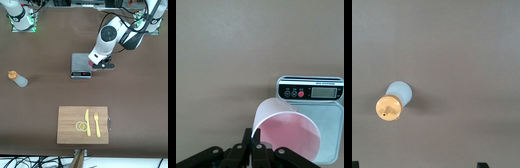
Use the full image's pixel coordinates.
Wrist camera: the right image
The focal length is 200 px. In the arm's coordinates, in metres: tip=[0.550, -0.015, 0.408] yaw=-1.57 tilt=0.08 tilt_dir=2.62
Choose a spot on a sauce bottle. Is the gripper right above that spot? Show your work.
Sauce bottle: pixel (393, 104)
Going straight down, the gripper lands at: (433, 88)
Error right in the image ≈ -0.078 m
Error up in the image ≈ -0.009 m
Image right, in the arm's axes = (cos(yaw), sin(yaw)) = (cos(-1.57), sin(-1.57)) = (0.001, -1.000)
Image up, in the arm's axes = (-sin(yaw), cos(yaw)) = (1.000, 0.001)
Move = error right × image right + error up × image up = -0.078 × (0.001, -1.000) + (-0.009) × (1.000, 0.001) = (-0.009, 0.078) m
New position = tip + move = (0.550, -0.015) + (-0.009, 0.078) = (0.541, 0.063) m
Distance to move = √((-0.009)² + 0.078²) = 0.079 m
Lined up (within 0.02 m)? 0.079 ≥ 0.02, so no
